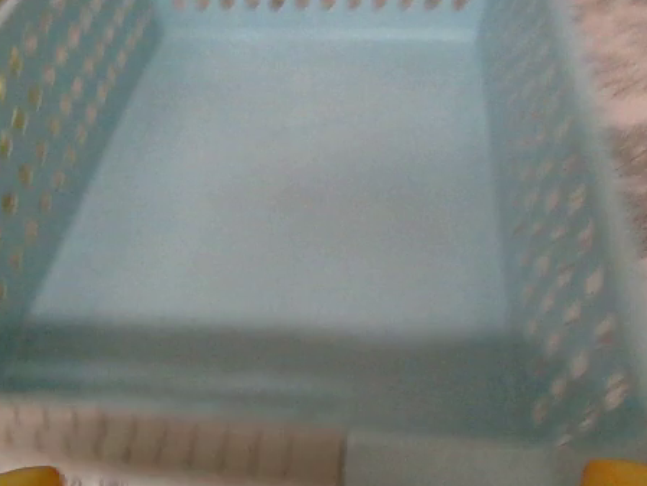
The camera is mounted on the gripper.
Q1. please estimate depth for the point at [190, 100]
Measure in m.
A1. 0.308 m

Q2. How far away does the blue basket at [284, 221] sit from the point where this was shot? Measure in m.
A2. 0.251 m

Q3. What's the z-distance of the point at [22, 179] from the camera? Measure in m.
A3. 0.225 m

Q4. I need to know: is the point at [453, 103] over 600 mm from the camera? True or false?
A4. false

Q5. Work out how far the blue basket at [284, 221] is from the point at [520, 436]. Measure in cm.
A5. 13.0 cm

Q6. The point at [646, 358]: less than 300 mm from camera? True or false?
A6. true

